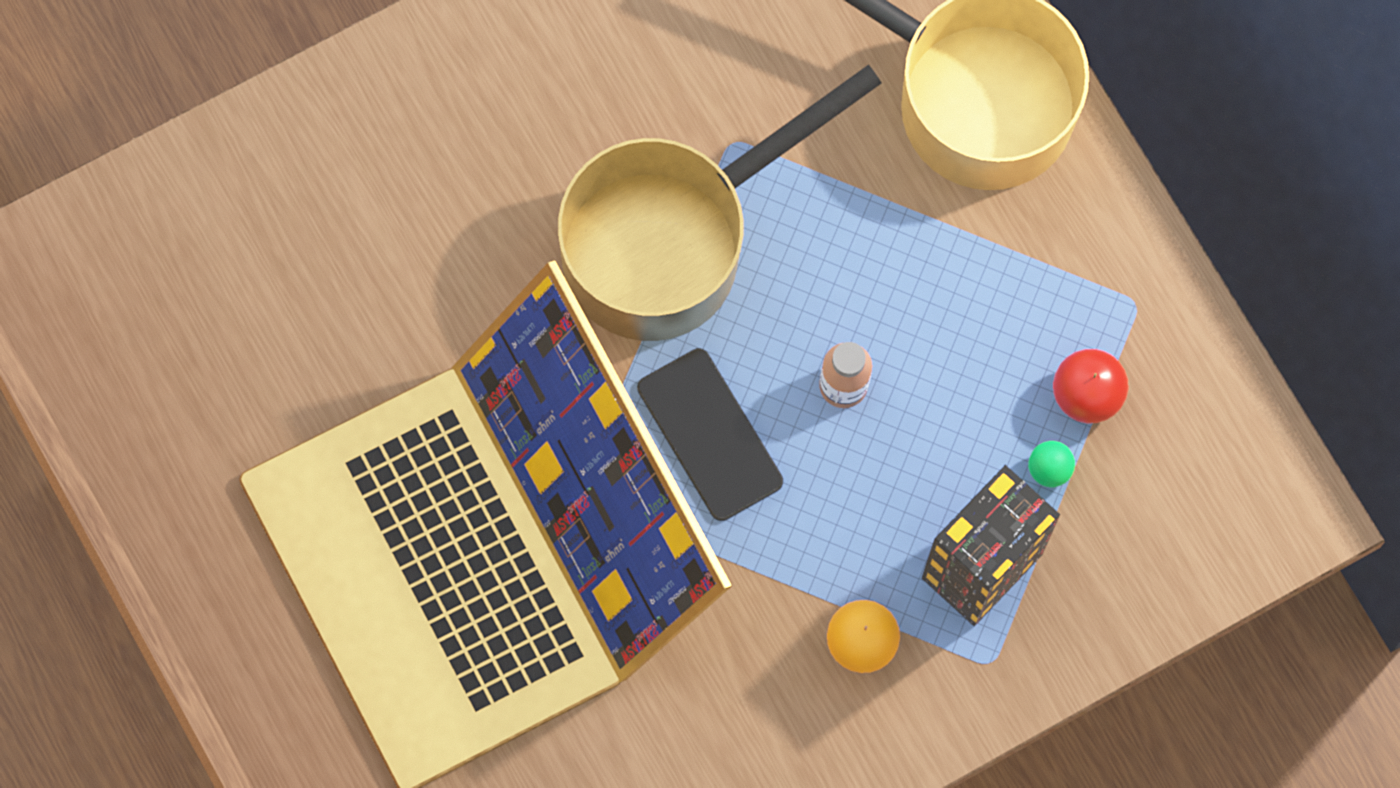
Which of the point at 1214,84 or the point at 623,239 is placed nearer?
the point at 623,239

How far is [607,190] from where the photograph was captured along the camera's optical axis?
4032 mm

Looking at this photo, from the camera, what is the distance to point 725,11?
13.406ft

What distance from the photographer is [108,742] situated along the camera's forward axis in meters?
4.836

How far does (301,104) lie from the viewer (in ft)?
13.296

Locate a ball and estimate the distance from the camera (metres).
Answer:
(1051, 464), 3.933 metres

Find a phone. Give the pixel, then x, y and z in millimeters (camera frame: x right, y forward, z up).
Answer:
[710,434], at (10, 3968, -37)

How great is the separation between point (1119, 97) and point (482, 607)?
121.3 cm

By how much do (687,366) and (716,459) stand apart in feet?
0.305

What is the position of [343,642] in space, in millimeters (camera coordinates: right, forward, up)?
(-324, 3907, -226)

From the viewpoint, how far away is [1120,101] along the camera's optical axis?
478.9cm

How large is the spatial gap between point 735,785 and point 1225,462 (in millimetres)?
548

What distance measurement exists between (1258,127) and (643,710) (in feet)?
3.135

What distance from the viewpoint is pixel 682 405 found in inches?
156.48

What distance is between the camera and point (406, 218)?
13.208ft

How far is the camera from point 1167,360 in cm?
400.6

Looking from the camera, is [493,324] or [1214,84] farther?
[1214,84]

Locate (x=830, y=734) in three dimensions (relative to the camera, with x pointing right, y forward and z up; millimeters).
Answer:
(119, 3907, -310)
